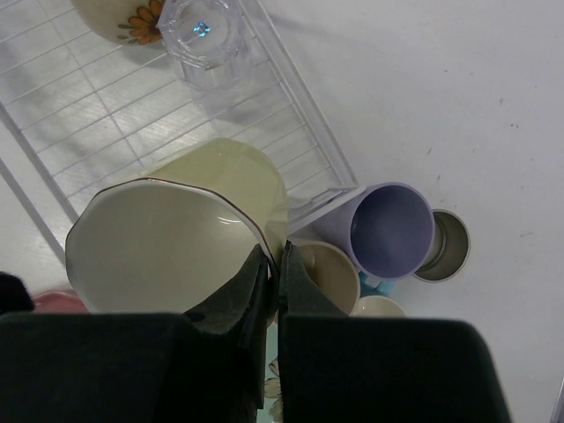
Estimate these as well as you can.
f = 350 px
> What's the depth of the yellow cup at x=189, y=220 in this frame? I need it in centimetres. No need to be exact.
19 centimetres
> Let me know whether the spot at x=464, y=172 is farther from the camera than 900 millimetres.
nope
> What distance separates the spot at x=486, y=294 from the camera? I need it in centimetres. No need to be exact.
47 centimetres
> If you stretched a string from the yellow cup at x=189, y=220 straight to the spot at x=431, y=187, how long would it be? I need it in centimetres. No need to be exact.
35 centimetres
